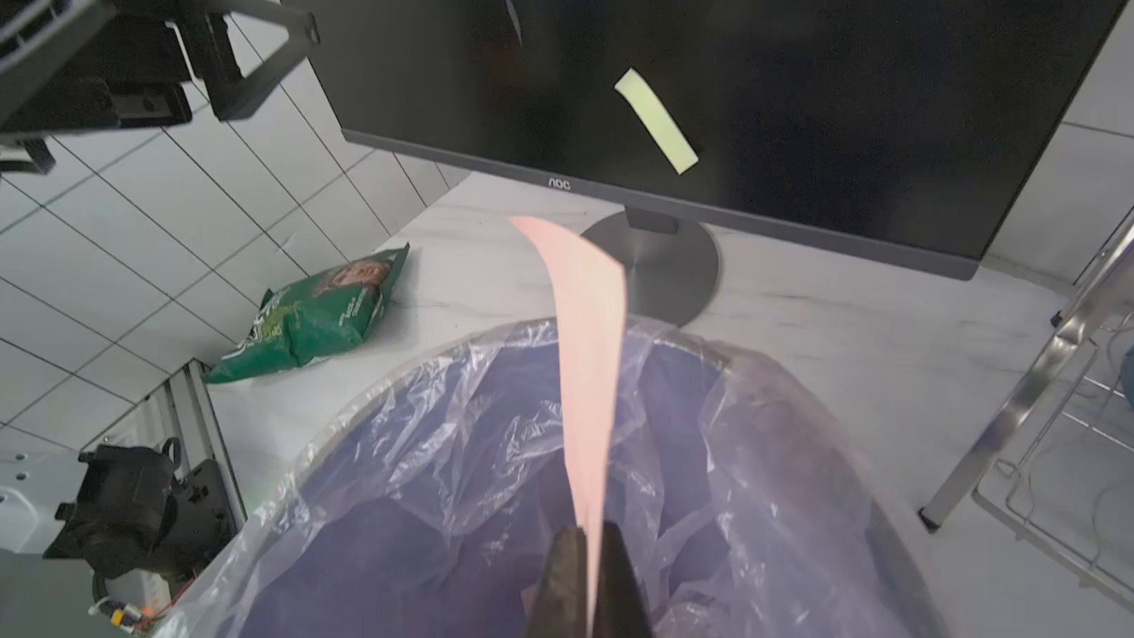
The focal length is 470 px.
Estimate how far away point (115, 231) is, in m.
0.591
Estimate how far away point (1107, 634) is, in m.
0.307
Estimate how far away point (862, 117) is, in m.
0.248
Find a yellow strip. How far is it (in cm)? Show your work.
Location: (635, 88)
Edges: (623, 75), (690, 166)
Apparent span = √((690 - 623)² + (166 - 75)²) = 113 px
True span ≈ 7.5 cm
Depth = focal length × true span / apparent span = 470 × 7.5 / 113 = 31.2 cm
